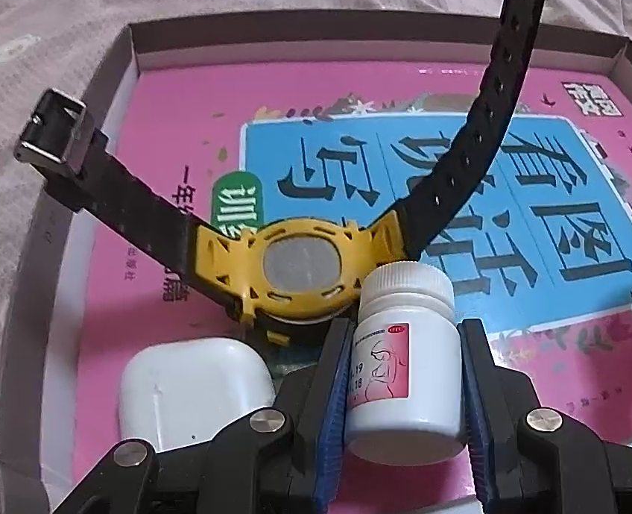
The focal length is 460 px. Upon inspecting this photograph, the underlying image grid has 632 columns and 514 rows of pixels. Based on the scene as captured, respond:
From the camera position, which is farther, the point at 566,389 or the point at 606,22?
the point at 606,22

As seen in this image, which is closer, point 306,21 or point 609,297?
point 609,297

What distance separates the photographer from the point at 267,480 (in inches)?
2.84

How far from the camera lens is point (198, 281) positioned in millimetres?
124

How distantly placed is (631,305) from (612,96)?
15.3 cm

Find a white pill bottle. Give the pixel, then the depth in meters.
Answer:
(405, 363), 0.094 meters

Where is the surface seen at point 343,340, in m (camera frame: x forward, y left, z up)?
(0.109, -0.006, -0.020)

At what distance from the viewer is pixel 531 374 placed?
0.133 meters

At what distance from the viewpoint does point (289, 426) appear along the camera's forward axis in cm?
8.1

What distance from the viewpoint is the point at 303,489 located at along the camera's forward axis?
0.229 feet

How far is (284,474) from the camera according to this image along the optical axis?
0.074 m

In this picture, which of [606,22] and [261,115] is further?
[606,22]

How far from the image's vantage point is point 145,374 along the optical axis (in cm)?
11.4

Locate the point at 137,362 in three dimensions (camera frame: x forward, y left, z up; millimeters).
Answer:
(116, 49, -29)

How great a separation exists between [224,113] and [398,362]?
0.494 feet

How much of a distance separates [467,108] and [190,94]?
0.449ft

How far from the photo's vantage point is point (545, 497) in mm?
61

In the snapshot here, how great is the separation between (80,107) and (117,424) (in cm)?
8.9
